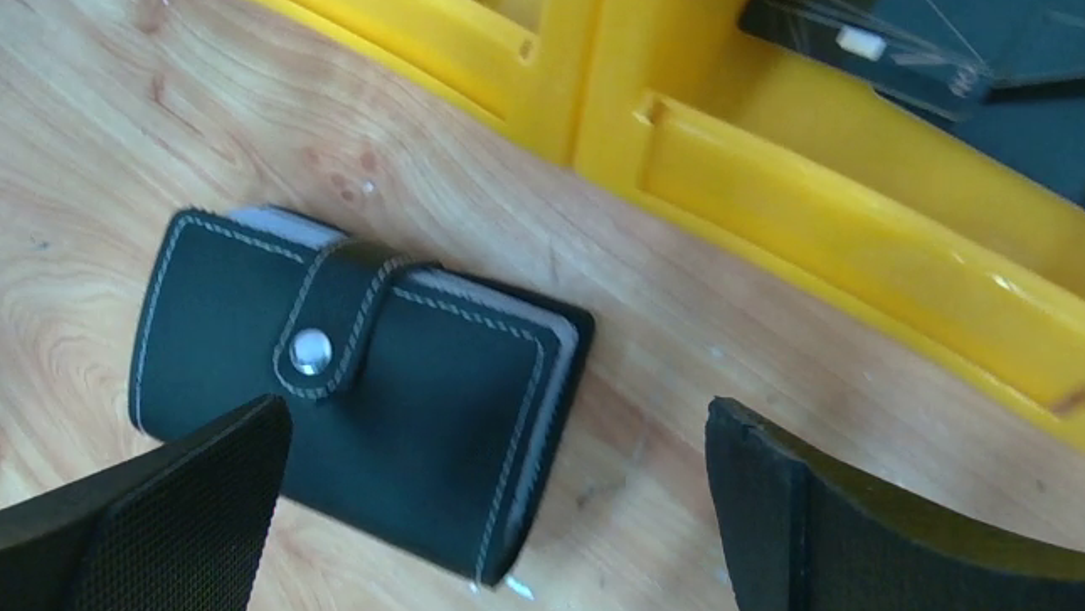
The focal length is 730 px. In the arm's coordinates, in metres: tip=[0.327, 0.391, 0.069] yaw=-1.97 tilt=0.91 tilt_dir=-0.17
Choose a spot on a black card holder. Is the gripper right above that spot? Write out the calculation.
Black card holder: pixel (419, 359)
Going straight down, the gripper lands at: (505, 412)
Offset right in the picture ~ -0.020 m
Offset up in the picture ~ 0.011 m
Picture right, in the arm's axes = (cos(yaw), sin(yaw)) = (cos(-1.97), sin(-1.97)) = (-0.389, -0.921)
Picture up, in the arm's axes = (-sin(yaw), cos(yaw)) = (0.921, -0.389)
Move = offset right * picture right + offset up * picture up = -0.020 * (-0.389, -0.921) + 0.011 * (0.921, -0.389) = (0.018, 0.014) m
Goal = tip + move = (0.327, 0.391) + (0.018, 0.014) = (0.345, 0.405) m
Distance to move = sqrt(0.018**2 + 0.014**2) = 0.023 m
Lined up (within 0.02 m)? 0.023 >= 0.02, so no
